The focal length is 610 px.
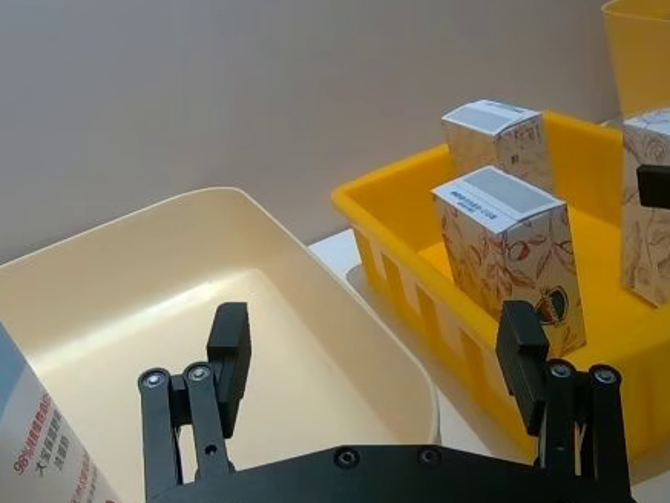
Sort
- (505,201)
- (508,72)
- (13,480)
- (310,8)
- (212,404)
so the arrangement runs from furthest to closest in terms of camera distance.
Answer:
(508,72) > (310,8) > (505,201) > (13,480) > (212,404)

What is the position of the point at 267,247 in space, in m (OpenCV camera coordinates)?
(-0.046, -0.003, 0.417)

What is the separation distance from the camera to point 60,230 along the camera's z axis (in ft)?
1.469

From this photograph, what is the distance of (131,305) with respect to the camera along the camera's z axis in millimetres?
464

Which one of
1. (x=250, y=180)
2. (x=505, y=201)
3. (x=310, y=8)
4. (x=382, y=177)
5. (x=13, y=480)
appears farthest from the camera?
(x=250, y=180)

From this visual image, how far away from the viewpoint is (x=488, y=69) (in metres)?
0.515

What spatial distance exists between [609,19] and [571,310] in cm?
30.4

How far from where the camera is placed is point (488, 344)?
0.240 m

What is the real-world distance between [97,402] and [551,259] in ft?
0.965

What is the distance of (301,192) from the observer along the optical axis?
0.501 meters

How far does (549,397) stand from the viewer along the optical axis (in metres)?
0.152

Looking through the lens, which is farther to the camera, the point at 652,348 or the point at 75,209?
the point at 75,209

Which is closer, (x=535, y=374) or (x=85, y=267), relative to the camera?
(x=535, y=374)

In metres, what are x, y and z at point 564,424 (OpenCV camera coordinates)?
(0.055, 0.041, 0.146)

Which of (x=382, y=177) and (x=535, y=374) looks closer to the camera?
(x=535, y=374)

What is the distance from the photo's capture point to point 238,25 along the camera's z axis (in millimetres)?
432

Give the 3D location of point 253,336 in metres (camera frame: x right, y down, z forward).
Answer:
(-0.054, 0.056, 0.409)

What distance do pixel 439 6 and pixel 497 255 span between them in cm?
30.0

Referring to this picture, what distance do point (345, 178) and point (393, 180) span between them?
0.321 ft

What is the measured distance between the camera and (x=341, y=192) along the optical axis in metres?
0.408

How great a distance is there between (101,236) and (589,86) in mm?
453

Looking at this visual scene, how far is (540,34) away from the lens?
1.704 ft

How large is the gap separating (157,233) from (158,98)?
10.0 cm
